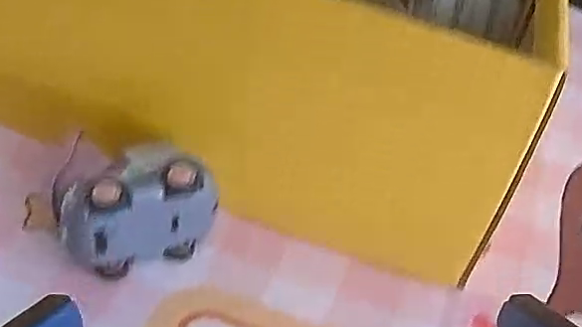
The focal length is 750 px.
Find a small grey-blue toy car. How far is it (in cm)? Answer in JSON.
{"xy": [152, 201], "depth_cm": 26.7}
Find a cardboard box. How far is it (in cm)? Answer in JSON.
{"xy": [373, 133], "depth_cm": 26.5}
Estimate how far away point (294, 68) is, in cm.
25.7
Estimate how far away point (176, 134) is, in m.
0.298
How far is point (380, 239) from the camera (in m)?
0.298
